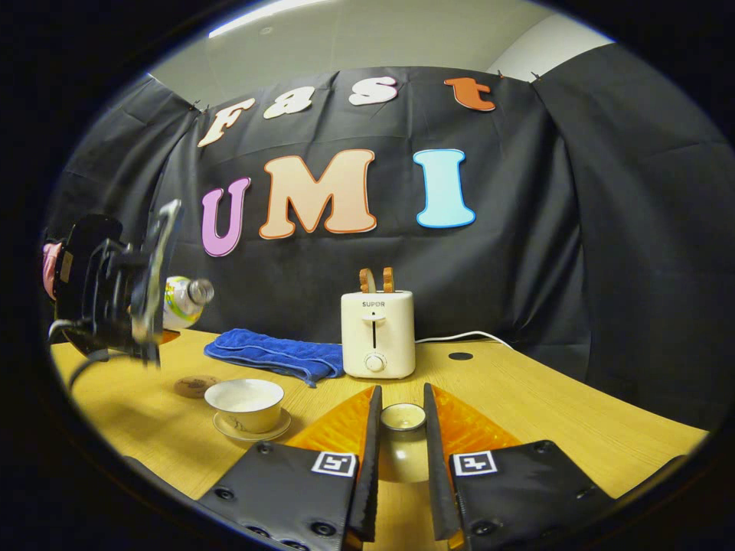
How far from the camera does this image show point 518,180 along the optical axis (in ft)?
1.975

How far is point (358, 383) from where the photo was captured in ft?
1.376

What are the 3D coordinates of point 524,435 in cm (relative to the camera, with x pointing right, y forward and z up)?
(16.5, 17.6, -20.5)

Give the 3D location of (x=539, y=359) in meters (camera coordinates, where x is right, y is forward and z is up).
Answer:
(0.508, 0.567, -0.291)

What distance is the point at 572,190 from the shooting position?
51.6 centimetres

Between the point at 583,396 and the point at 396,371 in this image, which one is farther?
the point at 396,371

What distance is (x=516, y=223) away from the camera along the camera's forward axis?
598 millimetres

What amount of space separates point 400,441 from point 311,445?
1.96 inches

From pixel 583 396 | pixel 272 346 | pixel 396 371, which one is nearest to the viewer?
pixel 583 396

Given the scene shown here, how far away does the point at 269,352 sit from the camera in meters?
0.497

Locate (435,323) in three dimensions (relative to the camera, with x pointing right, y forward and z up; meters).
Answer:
(0.197, 0.690, -0.161)

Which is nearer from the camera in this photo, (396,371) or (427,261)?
(396,371)

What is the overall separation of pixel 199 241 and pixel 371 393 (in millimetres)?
1010

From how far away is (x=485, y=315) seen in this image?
642 millimetres

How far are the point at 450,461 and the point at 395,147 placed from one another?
91.8 centimetres

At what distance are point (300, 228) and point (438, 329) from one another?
56.8 cm

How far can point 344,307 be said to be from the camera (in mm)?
451

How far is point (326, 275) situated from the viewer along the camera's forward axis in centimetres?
76.7

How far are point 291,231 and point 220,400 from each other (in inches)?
25.70

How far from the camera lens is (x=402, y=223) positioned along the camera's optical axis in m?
0.743

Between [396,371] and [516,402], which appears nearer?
[516,402]

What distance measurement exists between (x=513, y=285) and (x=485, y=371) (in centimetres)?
33.3

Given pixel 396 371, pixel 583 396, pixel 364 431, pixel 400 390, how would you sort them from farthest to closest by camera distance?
pixel 396 371 > pixel 400 390 > pixel 583 396 > pixel 364 431
